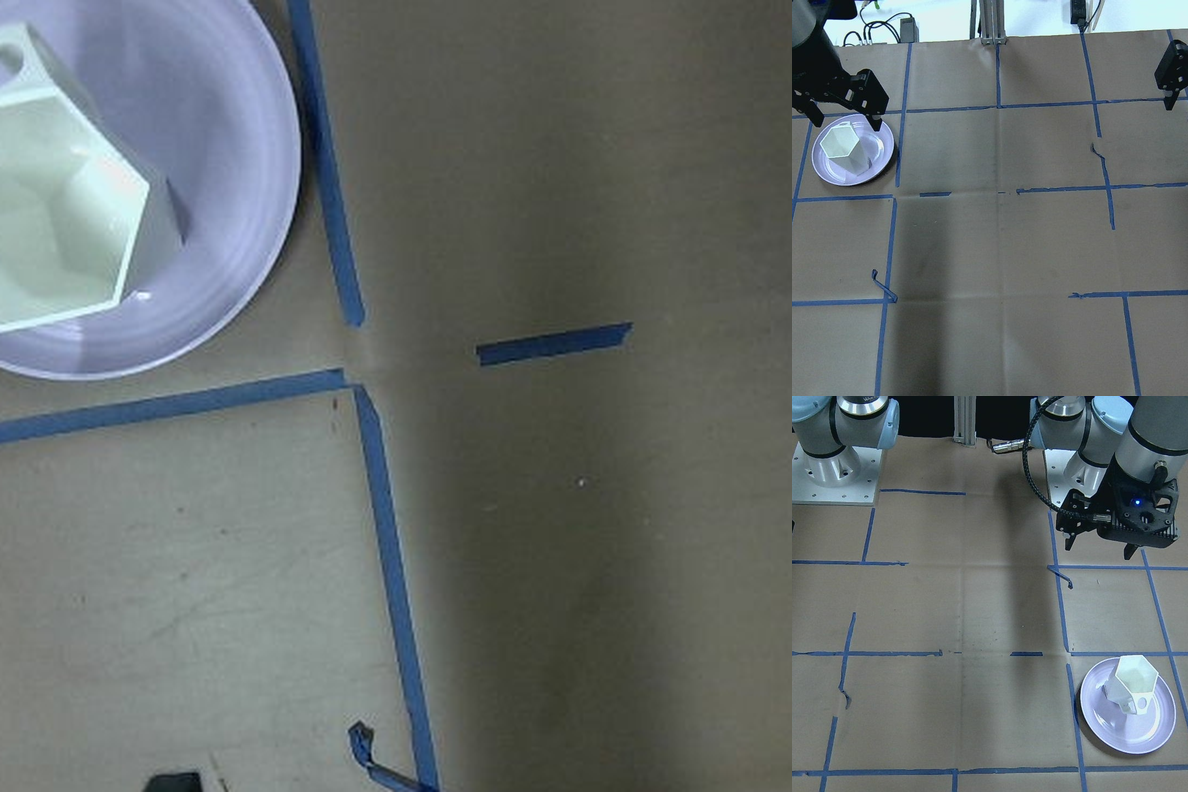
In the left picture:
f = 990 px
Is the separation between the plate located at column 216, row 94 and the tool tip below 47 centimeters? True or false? True.
